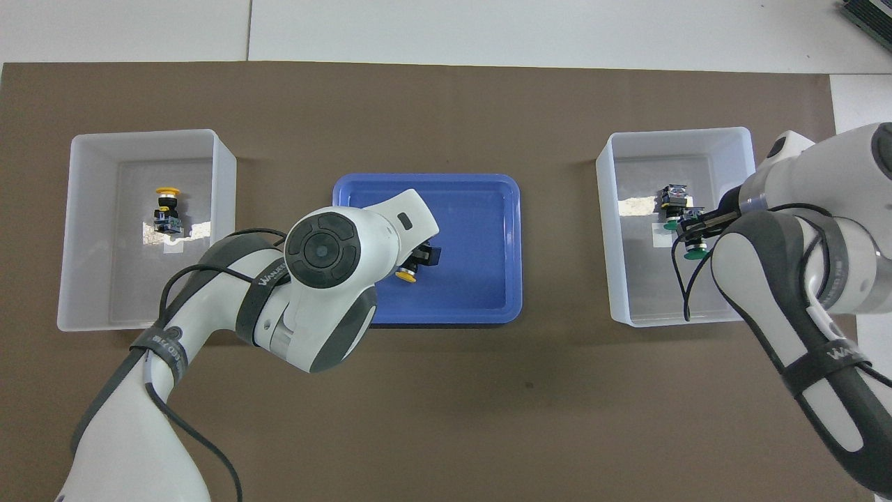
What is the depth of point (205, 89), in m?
0.922
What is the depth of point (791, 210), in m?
0.520
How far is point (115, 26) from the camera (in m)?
0.939
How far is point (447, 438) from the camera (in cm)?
83.8
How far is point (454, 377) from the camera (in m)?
0.851
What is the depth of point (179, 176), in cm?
89.2
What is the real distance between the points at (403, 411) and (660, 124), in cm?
72.6
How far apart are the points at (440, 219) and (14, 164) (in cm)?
80.5
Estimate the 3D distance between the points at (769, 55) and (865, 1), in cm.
19.5
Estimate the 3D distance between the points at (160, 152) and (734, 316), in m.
1.090
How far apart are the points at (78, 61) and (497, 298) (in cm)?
93.7
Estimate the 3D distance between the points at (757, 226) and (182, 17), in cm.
104.9
